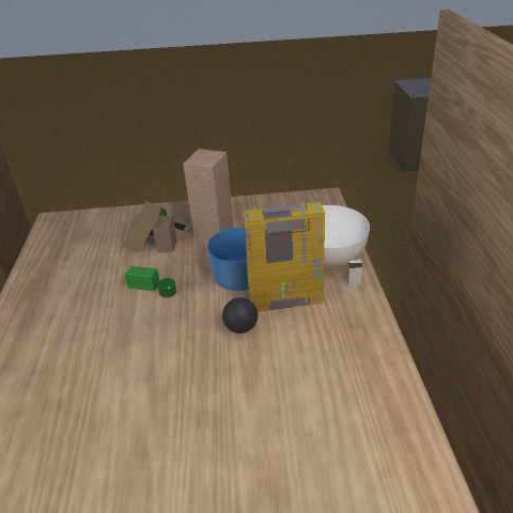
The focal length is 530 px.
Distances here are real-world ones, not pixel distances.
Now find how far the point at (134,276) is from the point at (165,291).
Approximately 7.5 cm.

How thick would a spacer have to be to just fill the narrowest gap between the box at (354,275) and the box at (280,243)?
Approximately 6.3 cm.

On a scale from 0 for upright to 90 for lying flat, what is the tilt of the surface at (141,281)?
Approximately 2°.

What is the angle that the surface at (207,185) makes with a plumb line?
Approximately 0°.

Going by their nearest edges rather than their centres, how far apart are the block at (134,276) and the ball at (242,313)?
Approximately 18.8 cm.

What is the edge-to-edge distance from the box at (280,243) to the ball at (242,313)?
Approximately 1.4 cm.

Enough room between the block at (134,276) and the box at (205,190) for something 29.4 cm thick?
Nope.

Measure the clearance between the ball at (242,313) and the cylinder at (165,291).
Approximately 14.4 cm.

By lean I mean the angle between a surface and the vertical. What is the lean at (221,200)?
Approximately 1°.

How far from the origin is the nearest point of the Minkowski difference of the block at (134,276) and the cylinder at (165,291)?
Approximately 1.1 cm.

